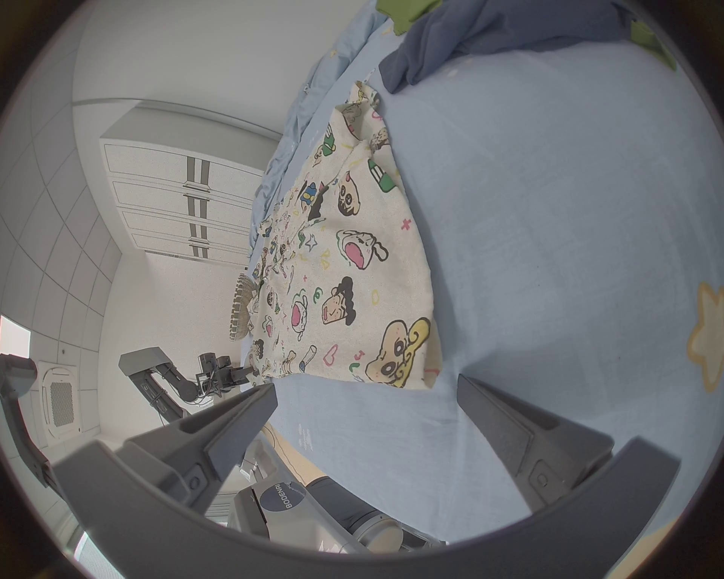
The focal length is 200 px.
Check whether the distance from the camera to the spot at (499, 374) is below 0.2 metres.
yes

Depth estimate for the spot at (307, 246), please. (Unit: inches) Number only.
9.4

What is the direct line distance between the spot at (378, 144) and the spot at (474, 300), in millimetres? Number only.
168

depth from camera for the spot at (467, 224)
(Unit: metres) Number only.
0.090

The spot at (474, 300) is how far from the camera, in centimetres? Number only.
8.2

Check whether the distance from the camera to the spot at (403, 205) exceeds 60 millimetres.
yes

